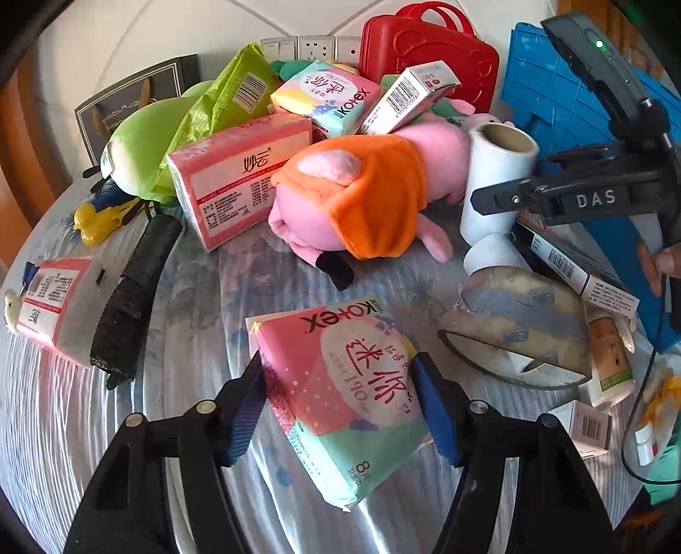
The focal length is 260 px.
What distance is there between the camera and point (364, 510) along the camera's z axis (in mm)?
100

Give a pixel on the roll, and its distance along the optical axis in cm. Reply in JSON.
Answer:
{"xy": [498, 179], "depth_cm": 13.3}

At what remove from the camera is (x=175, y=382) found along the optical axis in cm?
13.6

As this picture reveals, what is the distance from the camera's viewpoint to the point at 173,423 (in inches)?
2.48

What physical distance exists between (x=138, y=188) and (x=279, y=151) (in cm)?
14.8

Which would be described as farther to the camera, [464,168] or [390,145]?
[464,168]

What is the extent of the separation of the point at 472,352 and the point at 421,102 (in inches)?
6.42

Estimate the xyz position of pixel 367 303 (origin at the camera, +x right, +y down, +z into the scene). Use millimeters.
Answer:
(14, 7, 129)

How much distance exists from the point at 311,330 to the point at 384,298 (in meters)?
0.089

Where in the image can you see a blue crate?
(566, 102)

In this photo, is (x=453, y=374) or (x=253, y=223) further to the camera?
(x=253, y=223)

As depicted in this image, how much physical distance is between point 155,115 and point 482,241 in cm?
31.4

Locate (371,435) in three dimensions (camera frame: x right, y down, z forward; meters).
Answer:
(0.012, 0.053, 0.084)

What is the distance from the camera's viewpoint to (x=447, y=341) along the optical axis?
15.4cm

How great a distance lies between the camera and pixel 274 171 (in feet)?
0.609

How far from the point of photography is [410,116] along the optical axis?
157mm

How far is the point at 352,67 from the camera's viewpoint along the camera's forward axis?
383mm

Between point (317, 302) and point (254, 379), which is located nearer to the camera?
point (254, 379)

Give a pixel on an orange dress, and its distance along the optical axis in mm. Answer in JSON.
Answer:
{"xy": [362, 192], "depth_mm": 130}

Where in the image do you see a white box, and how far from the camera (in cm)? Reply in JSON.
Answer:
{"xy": [409, 96], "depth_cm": 13.0}

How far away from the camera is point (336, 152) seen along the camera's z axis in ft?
0.399

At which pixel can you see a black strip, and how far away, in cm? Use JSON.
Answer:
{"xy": [132, 298], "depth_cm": 14.3}
